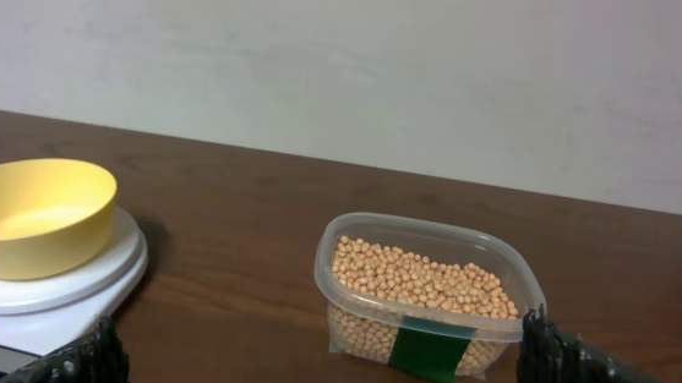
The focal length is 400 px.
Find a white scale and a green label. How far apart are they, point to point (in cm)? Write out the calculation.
White scale: at (1, 322), depth: about 25.8 cm
Green label: at (429, 353), depth: about 26.5 cm
Gap in the image plane: about 28.3 cm
Depth gap = 26.5 - 25.8 = 0.7 cm
Distance = sqrt(gap in the image plane^2 + depth gap^2) = sqrt(28.3^2 + 0.7^2) = 28.3 cm
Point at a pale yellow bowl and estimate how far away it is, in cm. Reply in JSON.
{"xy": [20, 214], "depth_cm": 31.5}
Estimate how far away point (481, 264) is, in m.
0.311
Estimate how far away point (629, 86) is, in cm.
50.8
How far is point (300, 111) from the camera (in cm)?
57.7
